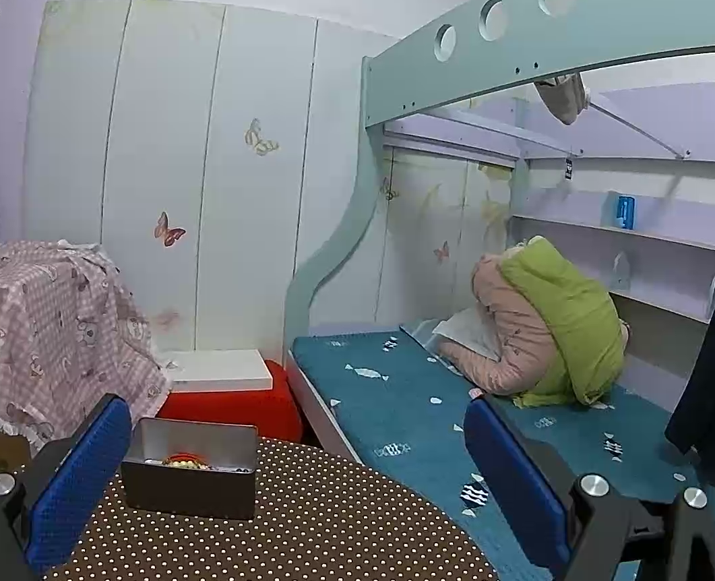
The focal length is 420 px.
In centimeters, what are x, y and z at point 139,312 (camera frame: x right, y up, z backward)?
(-73.9, -7.9, -128.0)

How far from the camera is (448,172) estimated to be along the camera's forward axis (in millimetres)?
1889

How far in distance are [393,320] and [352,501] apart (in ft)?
4.963

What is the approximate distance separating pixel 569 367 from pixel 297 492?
1.123 metres

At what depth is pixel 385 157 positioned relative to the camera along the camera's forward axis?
1749 mm

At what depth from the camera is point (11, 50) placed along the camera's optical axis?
96.3 cm

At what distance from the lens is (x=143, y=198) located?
140.6cm

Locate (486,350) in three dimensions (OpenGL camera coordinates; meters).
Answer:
(0.478, -0.218, -1.478)

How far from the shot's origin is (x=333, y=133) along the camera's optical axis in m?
1.642

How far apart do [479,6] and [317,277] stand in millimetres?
1208

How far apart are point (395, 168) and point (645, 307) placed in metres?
1.226

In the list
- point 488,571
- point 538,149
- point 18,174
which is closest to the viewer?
point 488,571

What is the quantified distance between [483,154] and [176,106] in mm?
1423

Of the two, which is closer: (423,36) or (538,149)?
(423,36)

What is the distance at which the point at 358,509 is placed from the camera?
42.7 cm

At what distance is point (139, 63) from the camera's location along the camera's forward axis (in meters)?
1.267

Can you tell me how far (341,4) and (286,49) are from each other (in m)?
0.361

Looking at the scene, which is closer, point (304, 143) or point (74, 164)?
point (74, 164)

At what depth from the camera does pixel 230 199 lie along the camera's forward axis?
154.4 centimetres

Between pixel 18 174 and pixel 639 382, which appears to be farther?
pixel 639 382

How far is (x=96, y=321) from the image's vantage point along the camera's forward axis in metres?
1.095

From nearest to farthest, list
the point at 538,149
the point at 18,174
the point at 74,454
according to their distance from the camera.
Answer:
1. the point at 74,454
2. the point at 18,174
3. the point at 538,149

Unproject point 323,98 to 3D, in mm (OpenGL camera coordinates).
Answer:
(-121, 791, -1592)
